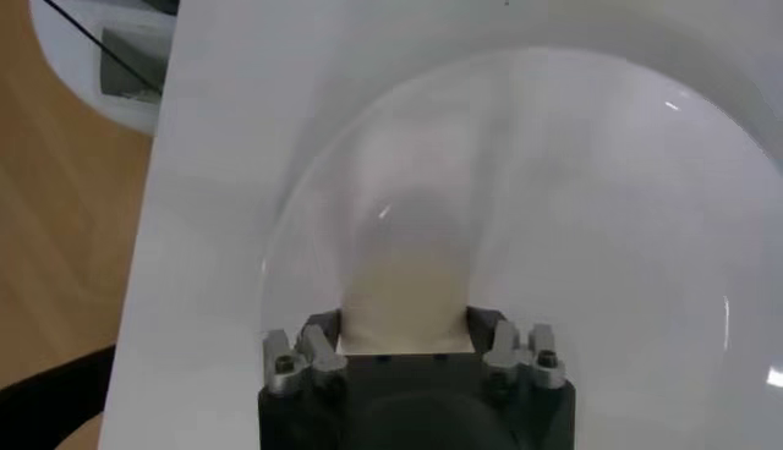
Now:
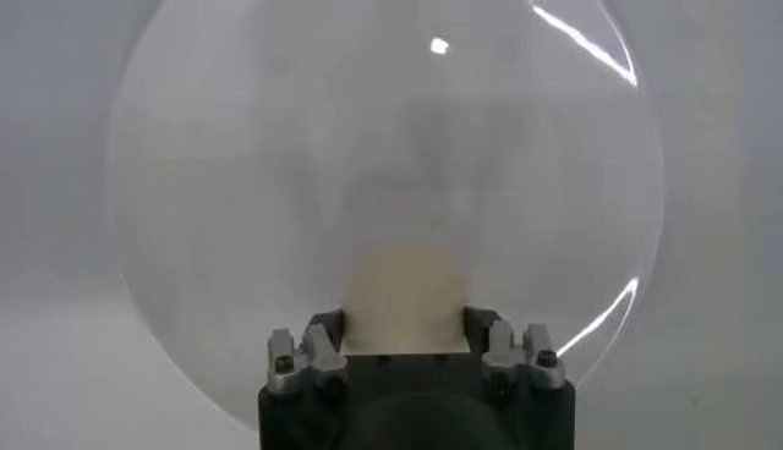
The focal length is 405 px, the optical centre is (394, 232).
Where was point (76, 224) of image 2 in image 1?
[218, 284]
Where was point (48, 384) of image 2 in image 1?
[159, 418]
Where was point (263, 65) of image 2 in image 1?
[427, 185]
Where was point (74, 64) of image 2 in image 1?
[254, 138]
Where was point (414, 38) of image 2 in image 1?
[580, 193]
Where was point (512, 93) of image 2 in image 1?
[664, 270]
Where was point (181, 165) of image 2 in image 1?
[328, 263]
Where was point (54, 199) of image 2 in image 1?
[205, 257]
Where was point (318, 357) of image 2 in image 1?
on the gripper
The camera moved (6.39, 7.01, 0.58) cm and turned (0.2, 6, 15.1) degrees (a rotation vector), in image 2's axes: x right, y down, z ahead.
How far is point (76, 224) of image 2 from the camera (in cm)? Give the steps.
In image 1: (218, 284)
Lens distortion: small
Corrected for the turn = (218, 284) rotated by (-0.2, -6, -15.1) degrees = (187, 340)
Disparity in y = 340 - 224 = 116 px
Pixels from centre = 340 - 232 = 108 px
Depth = (focal length × move down - pixels from centre × move ahead) / disparity = (405 × 7.01 - 108 × 0.58) / 116 = (2839.05 - 62.64) / 116 = 2776.41 / 116 = 23.9 cm
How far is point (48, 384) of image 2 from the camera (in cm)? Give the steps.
In image 1: (159, 418)
Lens distortion: small
Corrected for the turn = (159, 418) rotated by (-0.2, -6, -15.1) degrees = (161, 496)
Disparity in x = 161 - 48 = 113 px
Pixels from centre = 161 - 394 = -233 px
Depth = (focal length × move right - pixels from centre × move ahead) / disparity = (405 × 6.39 - (-233) × 0.58) / 113 = (2587.95 - (-135.14)) / 113 = 2723.09 / 113 = 24.1 cm
